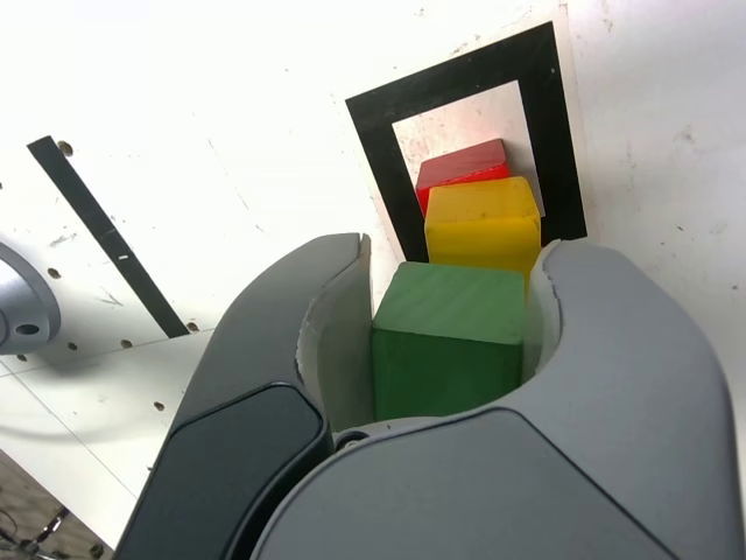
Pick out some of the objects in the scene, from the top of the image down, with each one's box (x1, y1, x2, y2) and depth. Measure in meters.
- red block: [415, 139, 509, 216], 0.201 m
- yellow block: [425, 177, 541, 286], 0.155 m

